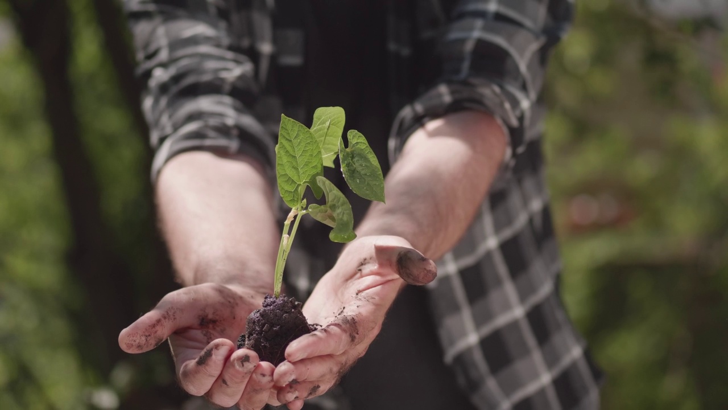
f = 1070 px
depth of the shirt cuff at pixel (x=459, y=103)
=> approx. 111 centimetres
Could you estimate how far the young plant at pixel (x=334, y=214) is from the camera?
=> approx. 85 centimetres
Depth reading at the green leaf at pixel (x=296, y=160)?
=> approx. 87 centimetres
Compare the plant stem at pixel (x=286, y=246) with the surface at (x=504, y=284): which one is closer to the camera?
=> the plant stem at pixel (x=286, y=246)
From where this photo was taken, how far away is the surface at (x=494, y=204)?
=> approx. 121 centimetres
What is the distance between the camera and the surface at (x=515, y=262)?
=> approx. 121 centimetres
